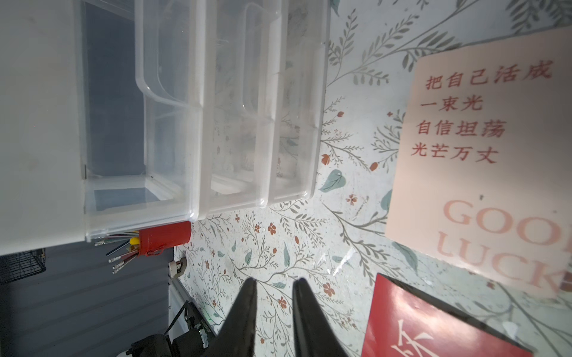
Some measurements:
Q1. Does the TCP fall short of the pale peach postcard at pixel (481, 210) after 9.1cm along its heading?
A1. No

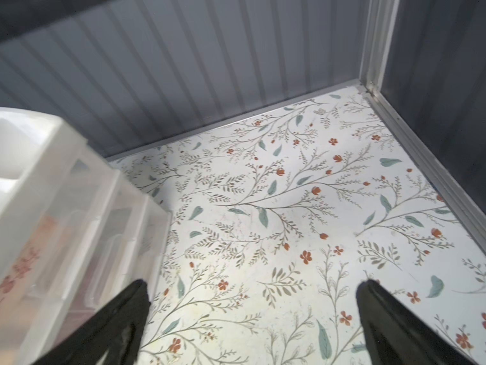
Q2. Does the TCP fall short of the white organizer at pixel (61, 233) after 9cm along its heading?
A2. Yes

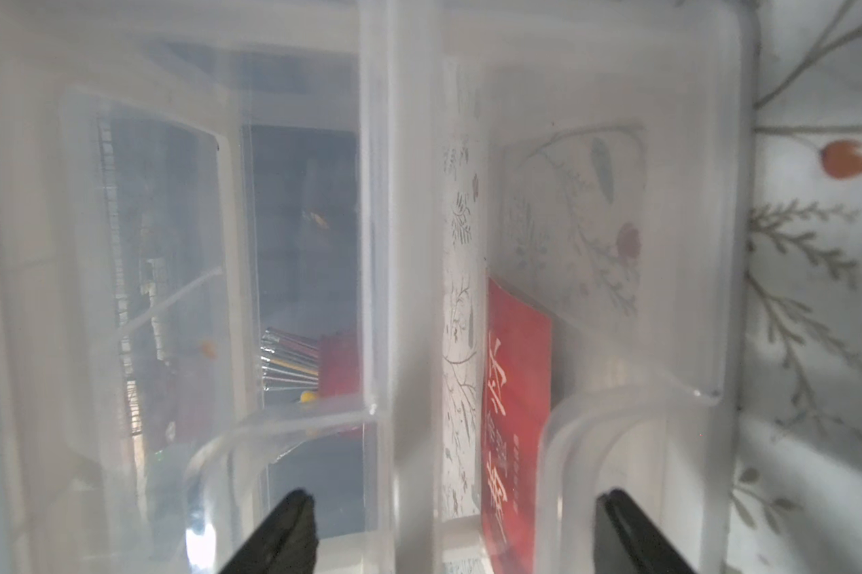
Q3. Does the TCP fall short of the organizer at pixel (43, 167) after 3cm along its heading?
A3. No

